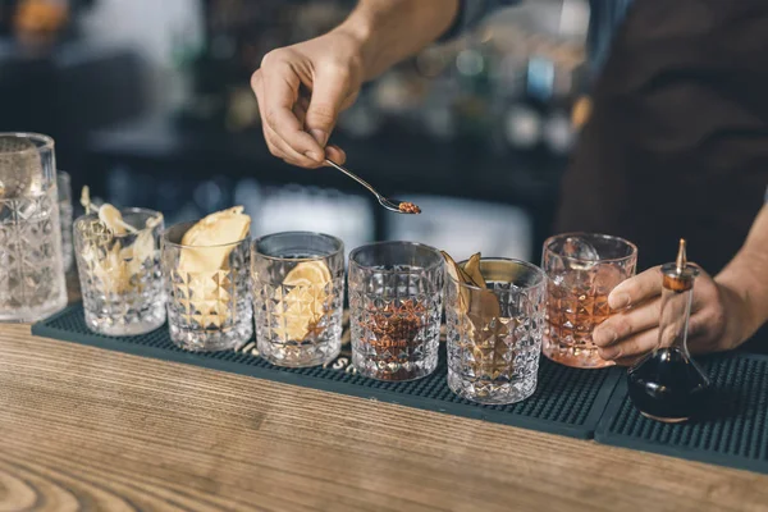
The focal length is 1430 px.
Input: Find the true width of the faceted drinking glass at (496, 332). Give it in millimeters. Reply in plain English.
Output: The true width of the faceted drinking glass at (496, 332) is 76mm.
Input: Give me a length estimate for the dried orange slice at (304, 300). Give it in millimeters. Reply in plain English.
Output: Lengthwise, the dried orange slice at (304, 300) comes in at around 68mm.
Input: Which would be longer on a tape measure, the glass with amber liquid at (581, 292) or the small glass bottle? Reply in plain English.
Output: By real-world size, the winner out of the glass with amber liquid at (581, 292) and the small glass bottle is the small glass bottle.
Input: The faceted drinking glass at (496, 332) — how long is it? Give it in millimeters. Reply in plain English.
Output: The true length of the faceted drinking glass at (496, 332), not its pixel size, is 113mm.
